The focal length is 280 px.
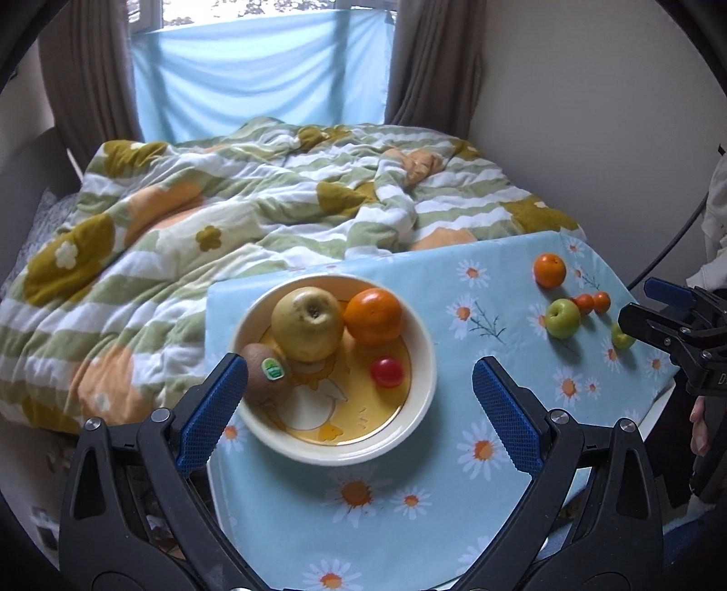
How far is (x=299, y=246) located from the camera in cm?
60.9

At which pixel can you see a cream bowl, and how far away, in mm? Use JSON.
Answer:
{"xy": [422, 350], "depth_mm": 269}

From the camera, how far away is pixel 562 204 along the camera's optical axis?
2.836 ft

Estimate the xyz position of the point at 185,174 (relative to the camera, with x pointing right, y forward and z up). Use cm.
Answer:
(-48.6, 62.4, 28.7)

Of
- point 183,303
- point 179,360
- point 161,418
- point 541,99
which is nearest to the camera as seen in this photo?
point 161,418

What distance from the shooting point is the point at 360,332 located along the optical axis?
0.262 m

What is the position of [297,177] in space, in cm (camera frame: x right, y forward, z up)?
(-17.6, 72.6, 27.7)

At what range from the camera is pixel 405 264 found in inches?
14.91

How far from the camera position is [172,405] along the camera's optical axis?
15.07 inches

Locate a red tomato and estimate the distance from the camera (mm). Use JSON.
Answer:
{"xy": [386, 371], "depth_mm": 248}

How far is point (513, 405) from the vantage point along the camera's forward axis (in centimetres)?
7.5

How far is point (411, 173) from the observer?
85.3cm

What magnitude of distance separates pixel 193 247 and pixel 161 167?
32.1 centimetres

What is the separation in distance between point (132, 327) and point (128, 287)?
98 millimetres

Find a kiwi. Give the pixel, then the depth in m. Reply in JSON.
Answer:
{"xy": [265, 379], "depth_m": 0.217}

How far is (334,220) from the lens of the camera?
70.5cm

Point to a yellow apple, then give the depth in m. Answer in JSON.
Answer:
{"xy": [309, 325], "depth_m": 0.236}

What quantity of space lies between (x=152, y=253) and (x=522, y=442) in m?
0.719

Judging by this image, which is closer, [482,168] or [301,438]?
[301,438]

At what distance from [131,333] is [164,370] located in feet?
0.488

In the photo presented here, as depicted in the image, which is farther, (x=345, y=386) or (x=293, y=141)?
(x=293, y=141)
